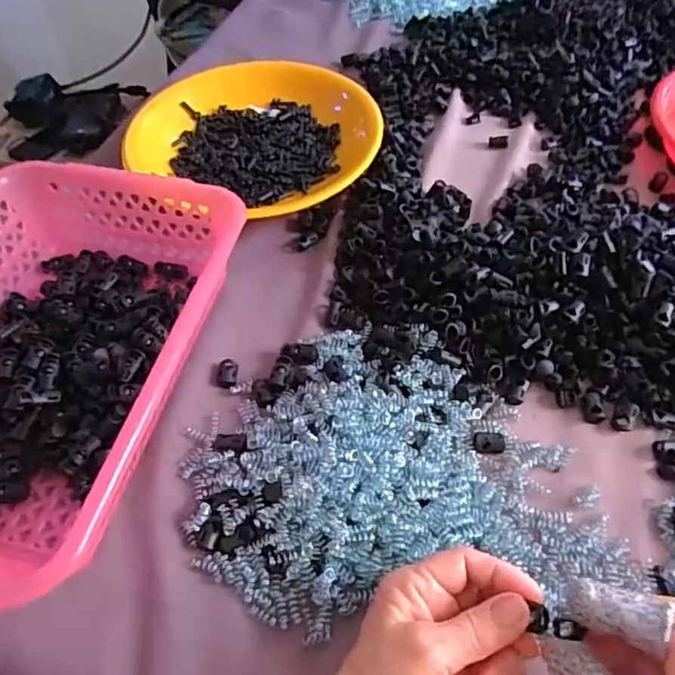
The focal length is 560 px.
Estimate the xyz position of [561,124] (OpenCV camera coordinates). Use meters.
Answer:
(0.230, -0.219, 0.576)

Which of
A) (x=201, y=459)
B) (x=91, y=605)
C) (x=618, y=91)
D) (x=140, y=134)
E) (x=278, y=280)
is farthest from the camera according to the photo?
(x=618, y=91)

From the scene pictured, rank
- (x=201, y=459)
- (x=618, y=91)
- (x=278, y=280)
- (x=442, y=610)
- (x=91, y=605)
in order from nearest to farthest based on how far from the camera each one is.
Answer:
(x=442, y=610), (x=91, y=605), (x=201, y=459), (x=278, y=280), (x=618, y=91)

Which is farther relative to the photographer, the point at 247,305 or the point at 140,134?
the point at 140,134

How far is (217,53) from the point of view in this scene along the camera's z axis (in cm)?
72.9

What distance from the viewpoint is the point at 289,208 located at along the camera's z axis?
501 millimetres

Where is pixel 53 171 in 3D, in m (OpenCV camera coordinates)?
(-0.234, -0.137, 0.463)

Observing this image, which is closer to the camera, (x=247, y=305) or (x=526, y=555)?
(x=526, y=555)

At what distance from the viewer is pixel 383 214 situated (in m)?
0.477

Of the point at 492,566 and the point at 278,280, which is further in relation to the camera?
the point at 278,280

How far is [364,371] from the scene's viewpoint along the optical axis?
0.398 metres

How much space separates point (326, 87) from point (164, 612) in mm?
507

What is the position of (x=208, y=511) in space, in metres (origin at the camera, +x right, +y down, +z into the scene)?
(-0.080, 0.108, 0.348)

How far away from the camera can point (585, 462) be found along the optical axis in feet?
1.216

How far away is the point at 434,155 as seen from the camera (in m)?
0.560

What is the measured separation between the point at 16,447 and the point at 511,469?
12.92 inches

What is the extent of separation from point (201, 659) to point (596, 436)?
28.3cm

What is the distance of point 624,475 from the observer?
14.41 inches

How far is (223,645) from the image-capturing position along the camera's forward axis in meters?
0.308

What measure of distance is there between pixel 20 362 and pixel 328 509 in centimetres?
24.6

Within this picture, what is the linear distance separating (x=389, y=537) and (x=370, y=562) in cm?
1.8

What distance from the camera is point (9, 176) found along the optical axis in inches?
17.53

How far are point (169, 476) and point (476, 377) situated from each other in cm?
22.1
